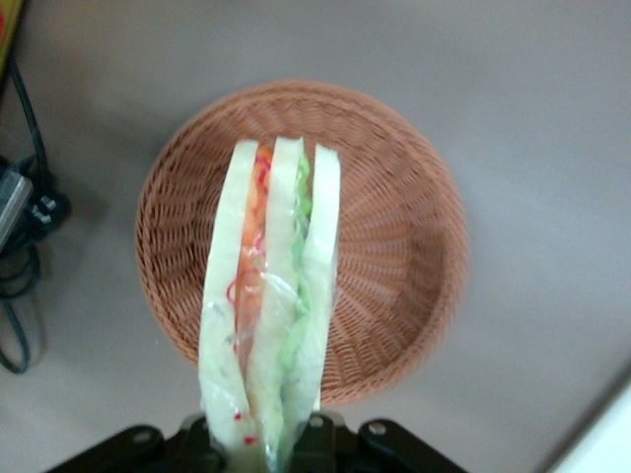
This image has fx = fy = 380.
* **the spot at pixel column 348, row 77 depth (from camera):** 352 mm
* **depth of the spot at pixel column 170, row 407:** 440 mm
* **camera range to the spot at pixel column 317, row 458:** 91 mm
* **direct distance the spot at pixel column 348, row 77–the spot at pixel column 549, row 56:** 176 mm
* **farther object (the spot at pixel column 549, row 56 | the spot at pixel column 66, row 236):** the spot at pixel column 66, row 236
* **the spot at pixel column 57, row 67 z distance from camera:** 378 mm
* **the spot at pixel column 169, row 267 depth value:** 368 mm
